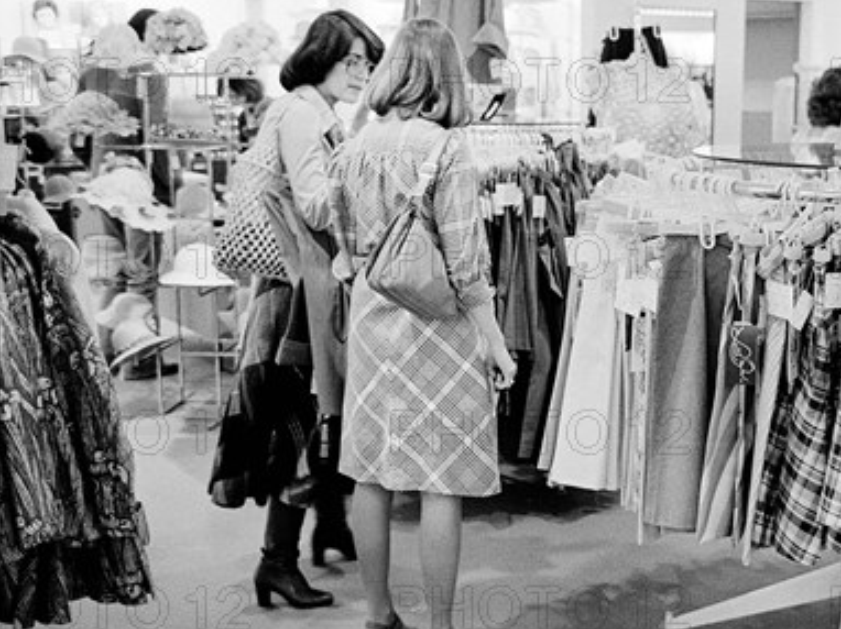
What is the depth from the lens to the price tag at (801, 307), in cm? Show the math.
Edges: (809, 292), (793, 328)
Physical span parallel to the image plane ~ 7.5 cm
Span in pixels = sqrt((809 - 793)**2 + (328 - 292)**2) = 39 px
Focal length ~ 1240 px
Depth = focal length * physical span / span in pixels = 1240 * 7.5 / 39 = 238.5 cm
